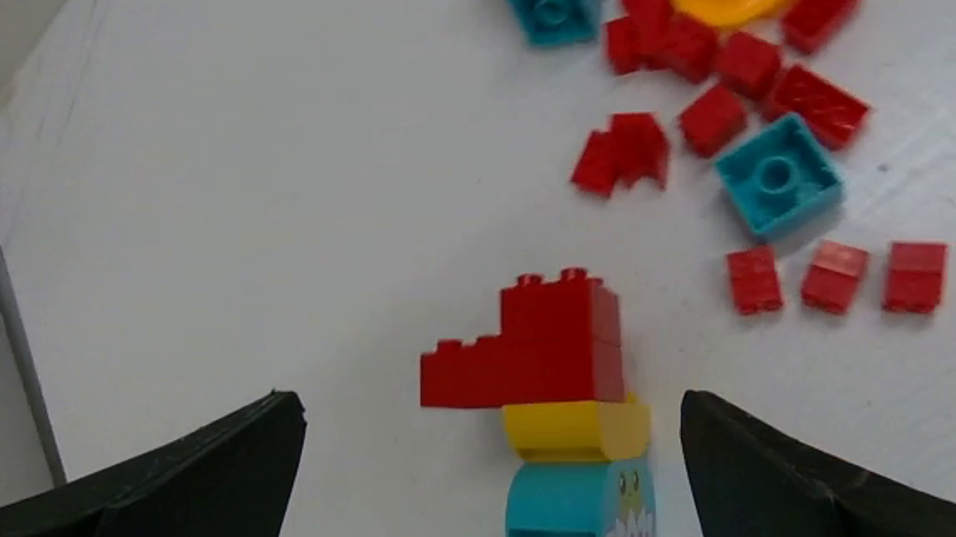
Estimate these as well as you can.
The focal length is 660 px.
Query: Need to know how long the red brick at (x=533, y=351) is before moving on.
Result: 6 cm
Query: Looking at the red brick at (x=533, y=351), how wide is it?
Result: 4 cm
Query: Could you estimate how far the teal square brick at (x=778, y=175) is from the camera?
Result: 22 cm
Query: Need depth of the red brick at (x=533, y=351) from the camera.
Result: 21 cm
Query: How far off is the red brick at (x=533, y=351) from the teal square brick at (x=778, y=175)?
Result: 10 cm
